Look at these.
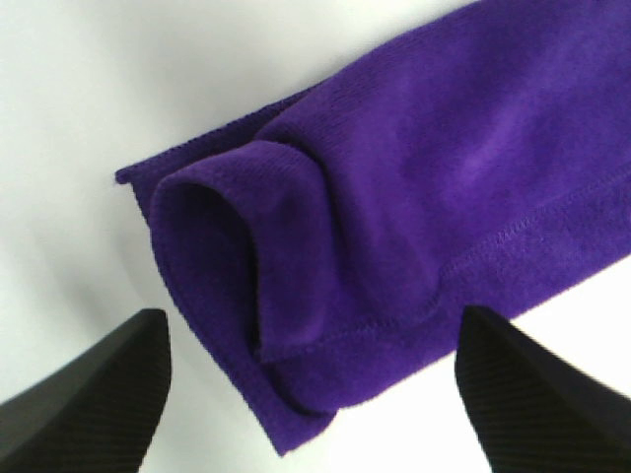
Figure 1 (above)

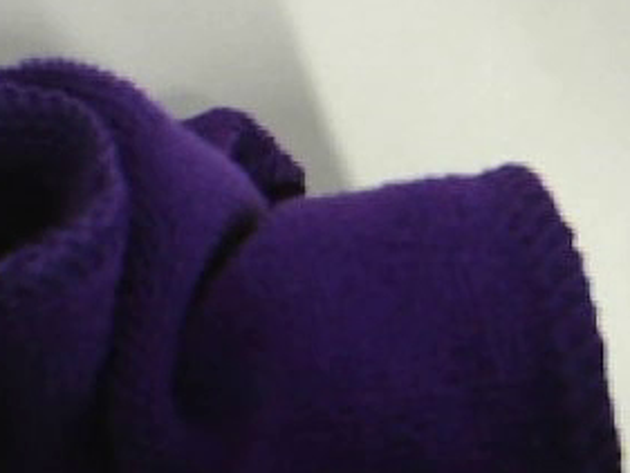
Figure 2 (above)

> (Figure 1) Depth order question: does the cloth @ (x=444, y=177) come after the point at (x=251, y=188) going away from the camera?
yes
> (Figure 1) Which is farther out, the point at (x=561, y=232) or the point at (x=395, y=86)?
the point at (x=561, y=232)
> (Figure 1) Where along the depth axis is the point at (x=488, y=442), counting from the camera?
10.5cm
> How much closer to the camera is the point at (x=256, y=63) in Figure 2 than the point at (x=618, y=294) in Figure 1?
5.5cm
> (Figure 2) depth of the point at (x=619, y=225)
21.8cm
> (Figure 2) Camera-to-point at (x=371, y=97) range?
17.8cm
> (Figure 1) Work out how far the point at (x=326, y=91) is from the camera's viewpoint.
17.4cm
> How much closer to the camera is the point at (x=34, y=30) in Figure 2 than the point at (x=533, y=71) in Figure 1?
4.6cm
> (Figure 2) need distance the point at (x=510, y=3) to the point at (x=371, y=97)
3.6cm
